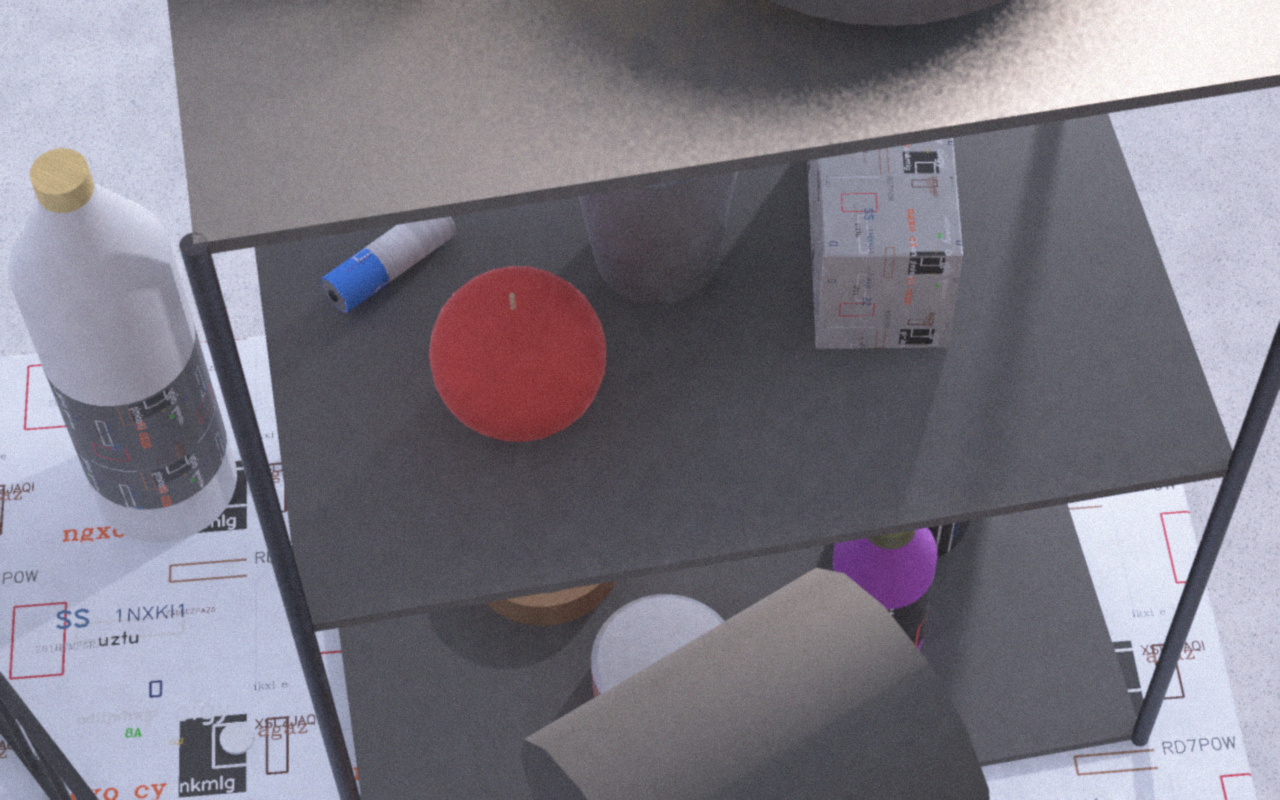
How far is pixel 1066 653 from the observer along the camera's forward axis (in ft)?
4.764

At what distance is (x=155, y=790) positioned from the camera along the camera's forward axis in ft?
4.666

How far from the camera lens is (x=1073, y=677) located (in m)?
1.444

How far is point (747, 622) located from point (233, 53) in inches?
12.60

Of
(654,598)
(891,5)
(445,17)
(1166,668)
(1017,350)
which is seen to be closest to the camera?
(891,5)

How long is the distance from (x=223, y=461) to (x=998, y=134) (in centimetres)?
51.7

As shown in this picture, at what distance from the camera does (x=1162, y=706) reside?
144.1 cm

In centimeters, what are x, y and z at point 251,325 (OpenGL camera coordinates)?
(-38.8, 7.4, -247.3)

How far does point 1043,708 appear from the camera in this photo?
4.702ft

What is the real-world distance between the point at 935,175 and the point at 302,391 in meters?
0.323

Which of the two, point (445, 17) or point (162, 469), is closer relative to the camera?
point (445, 17)

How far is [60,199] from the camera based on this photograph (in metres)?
1.268

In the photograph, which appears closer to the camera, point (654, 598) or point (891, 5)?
point (891, 5)

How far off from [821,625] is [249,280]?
1.817 meters

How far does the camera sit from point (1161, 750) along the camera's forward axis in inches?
56.14

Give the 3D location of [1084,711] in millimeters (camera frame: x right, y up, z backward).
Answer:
(257, -180, -1432)

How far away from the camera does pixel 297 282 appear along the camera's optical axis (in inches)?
48.83

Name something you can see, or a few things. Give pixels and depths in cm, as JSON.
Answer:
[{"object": "box", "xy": [885, 247], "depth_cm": 115.0}, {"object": "bottle", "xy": [121, 354], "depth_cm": 134.1}]
